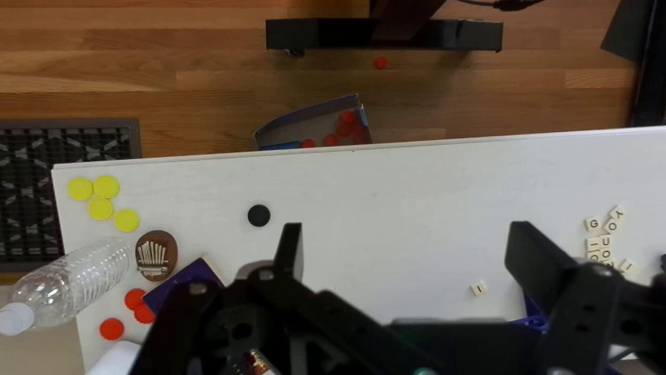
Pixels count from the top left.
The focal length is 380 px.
- What is the range offset of pixel 543,223 behind pixel 53,288?
- 17 centimeters, approximately.
- Please report the distance between the lens and pixel 479,162.
- Roughly 55 centimeters.
- Could you check which is nearer to the camera, pixel 204,71 or pixel 521,350?
- Pixel 521,350 is closer.
- Checking: how far is pixel 592,88 from my camera right now?
- Depth: 117 centimeters.
- Based on this photo, what's the distance between pixel 53,288 and pixel 592,88?
- Somewhere around 139 centimeters.
- Give me the depth of pixel 487,126.
- 118 centimeters from the camera.
- what is distance between pixel 521,350 and pixel 487,126
- It comes to 119 centimeters.
